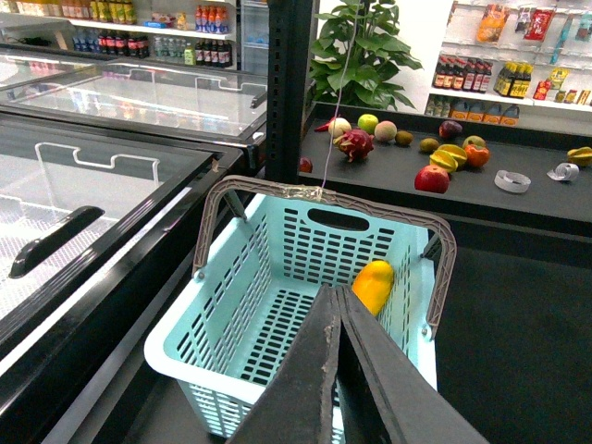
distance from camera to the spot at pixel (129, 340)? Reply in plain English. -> The range from the camera to the spot at pixel (129, 340) is 20.0 inches.
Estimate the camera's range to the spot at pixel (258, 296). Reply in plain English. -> The spot at pixel (258, 296) lies at roughly 25.6 inches from the camera.
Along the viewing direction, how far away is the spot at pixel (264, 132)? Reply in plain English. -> In camera coordinates, the spot at pixel (264, 132) has a depth of 39.3 inches.
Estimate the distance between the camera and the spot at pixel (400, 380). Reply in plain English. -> The depth of the spot at pixel (400, 380) is 2.6 inches.
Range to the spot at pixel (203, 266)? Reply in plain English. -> In this image, the depth of the spot at pixel (203, 266) is roughly 17.5 inches.
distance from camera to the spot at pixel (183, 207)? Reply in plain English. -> From the viewpoint of this photo, the spot at pixel (183, 207) is 25.6 inches away.
